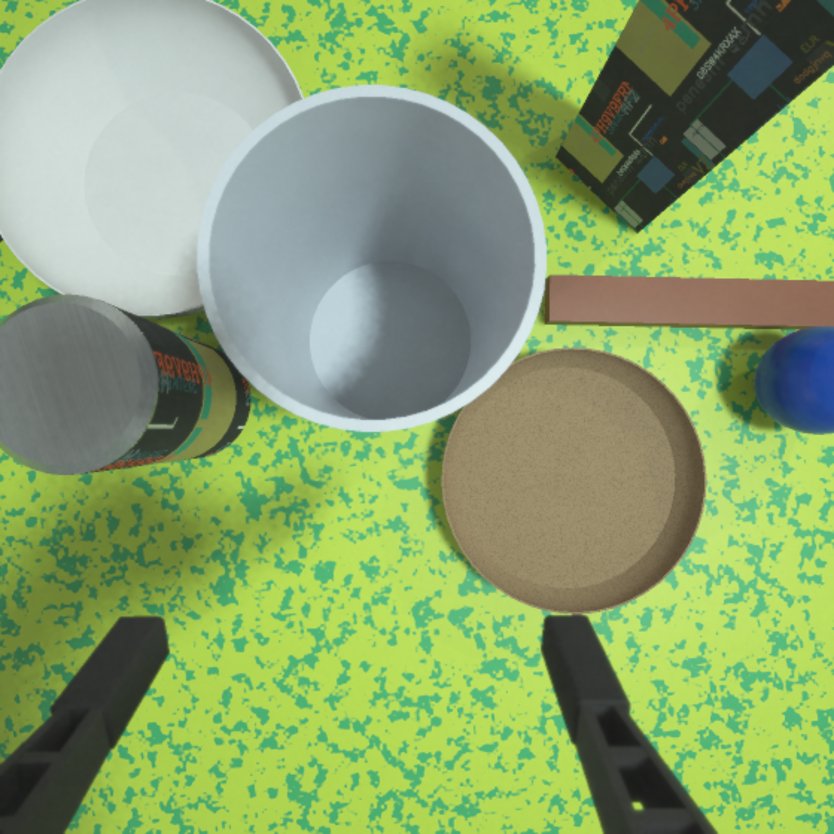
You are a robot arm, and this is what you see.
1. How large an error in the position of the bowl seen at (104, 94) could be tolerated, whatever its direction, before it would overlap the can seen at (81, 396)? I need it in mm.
8 mm
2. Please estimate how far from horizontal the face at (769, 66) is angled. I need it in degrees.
90°
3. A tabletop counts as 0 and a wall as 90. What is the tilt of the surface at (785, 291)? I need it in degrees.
0°
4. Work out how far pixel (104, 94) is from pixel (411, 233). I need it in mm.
202 mm
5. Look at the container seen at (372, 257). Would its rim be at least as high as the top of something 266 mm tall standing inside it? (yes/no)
no
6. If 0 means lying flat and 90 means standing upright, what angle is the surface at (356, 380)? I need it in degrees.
0°
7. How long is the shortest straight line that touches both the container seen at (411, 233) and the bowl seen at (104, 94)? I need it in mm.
17 mm
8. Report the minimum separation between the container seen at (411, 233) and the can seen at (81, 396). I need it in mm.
34 mm
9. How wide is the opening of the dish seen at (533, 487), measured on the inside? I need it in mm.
144 mm
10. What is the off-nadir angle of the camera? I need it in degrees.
2°
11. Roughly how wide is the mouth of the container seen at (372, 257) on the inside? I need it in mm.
98 mm
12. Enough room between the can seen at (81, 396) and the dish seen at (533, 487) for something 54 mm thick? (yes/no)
yes
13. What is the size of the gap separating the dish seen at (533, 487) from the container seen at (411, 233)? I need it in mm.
5 mm
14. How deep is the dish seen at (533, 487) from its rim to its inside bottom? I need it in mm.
17 mm
